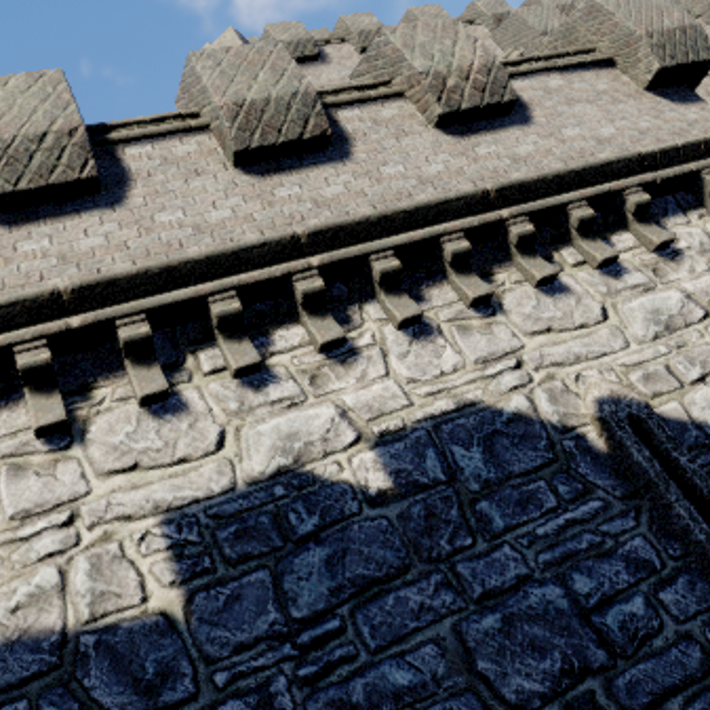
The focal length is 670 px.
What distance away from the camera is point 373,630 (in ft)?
19.9

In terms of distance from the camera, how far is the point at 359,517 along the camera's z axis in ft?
21.5

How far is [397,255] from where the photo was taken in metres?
8.17

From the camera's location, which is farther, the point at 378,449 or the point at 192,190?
the point at 192,190

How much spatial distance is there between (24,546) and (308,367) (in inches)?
127

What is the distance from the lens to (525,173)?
9.15 m

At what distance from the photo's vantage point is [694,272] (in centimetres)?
951

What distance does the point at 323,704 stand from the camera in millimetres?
5665

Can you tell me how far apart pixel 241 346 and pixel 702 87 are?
19.1 m

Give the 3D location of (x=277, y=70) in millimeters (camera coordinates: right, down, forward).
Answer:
(-1033, -3763, 8456)

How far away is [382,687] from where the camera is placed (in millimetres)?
5846

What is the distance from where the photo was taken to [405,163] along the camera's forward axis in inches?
345

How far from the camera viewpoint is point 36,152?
22.6 ft

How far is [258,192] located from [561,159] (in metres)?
4.35

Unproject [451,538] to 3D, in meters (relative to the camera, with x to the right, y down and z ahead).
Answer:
(0.84, 1.65, 6.68)

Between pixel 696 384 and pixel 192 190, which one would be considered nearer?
pixel 192 190

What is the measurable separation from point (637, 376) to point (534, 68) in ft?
17.1

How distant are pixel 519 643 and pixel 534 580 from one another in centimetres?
58

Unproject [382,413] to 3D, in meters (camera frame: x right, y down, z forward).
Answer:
(0.24, 0.57, 7.22)

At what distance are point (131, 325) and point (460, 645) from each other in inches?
164

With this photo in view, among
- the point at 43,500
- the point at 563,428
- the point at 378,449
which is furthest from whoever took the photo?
the point at 563,428

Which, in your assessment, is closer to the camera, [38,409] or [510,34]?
[38,409]

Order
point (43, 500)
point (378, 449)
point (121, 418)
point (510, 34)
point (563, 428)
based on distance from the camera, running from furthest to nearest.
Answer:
point (510, 34), point (563, 428), point (378, 449), point (121, 418), point (43, 500)
